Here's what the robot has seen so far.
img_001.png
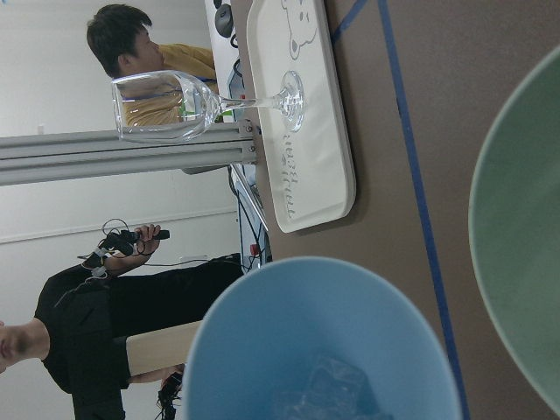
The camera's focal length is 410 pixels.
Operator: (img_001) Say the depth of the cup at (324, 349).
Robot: 0.176 m
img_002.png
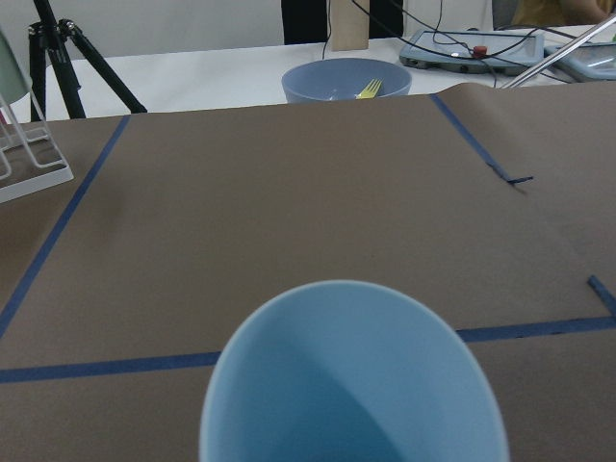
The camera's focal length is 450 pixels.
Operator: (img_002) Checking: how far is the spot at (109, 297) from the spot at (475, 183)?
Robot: 0.321 m
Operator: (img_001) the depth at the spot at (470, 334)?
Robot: 0.255 m
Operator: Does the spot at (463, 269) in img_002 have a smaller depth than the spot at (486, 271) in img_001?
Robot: No
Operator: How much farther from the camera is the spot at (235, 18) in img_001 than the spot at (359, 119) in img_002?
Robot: 0.144 m
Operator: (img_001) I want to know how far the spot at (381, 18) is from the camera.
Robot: 0.297 m
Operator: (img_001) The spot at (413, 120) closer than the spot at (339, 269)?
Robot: No
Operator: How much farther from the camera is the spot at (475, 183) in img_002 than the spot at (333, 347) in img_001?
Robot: 0.236 m
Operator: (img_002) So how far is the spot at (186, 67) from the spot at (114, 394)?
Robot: 0.942 m
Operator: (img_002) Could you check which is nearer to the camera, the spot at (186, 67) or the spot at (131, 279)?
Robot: The spot at (131, 279)
